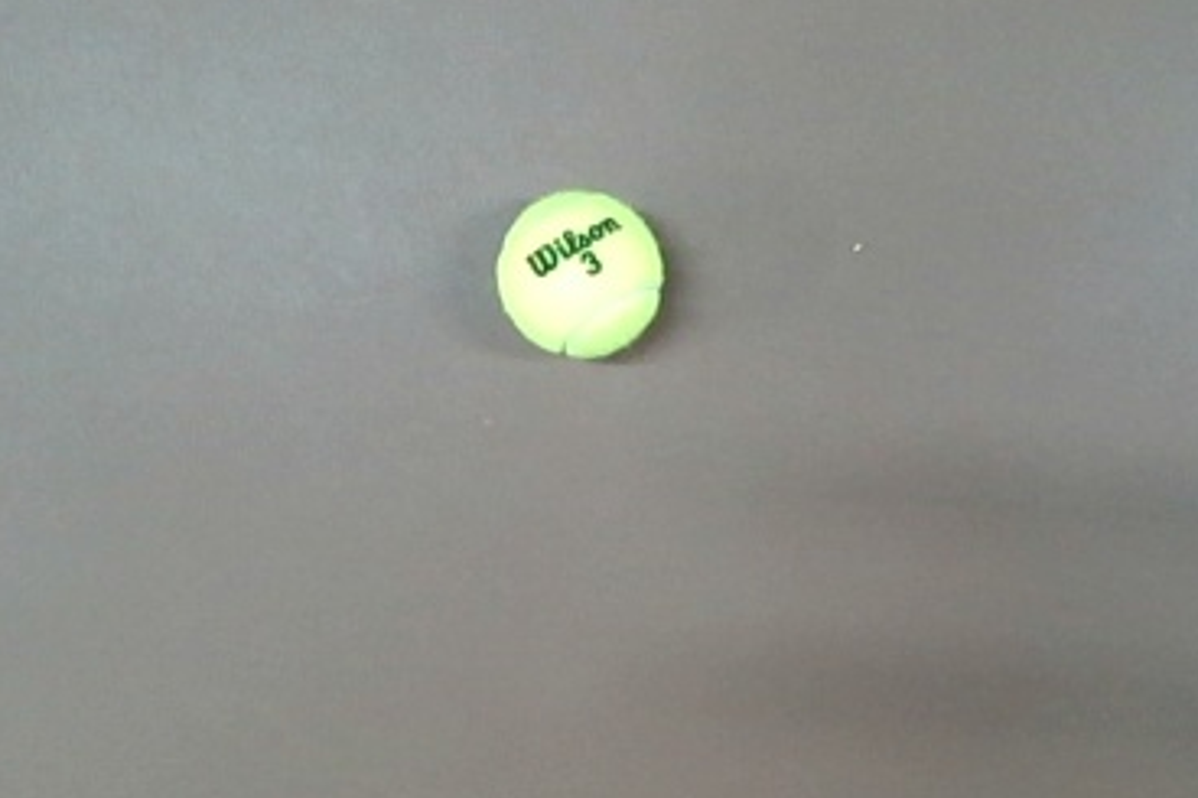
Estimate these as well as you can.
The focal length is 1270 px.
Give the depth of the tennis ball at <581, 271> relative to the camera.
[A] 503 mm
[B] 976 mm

[A] 503 mm

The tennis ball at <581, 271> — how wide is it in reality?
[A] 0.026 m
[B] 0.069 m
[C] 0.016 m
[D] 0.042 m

[B] 0.069 m

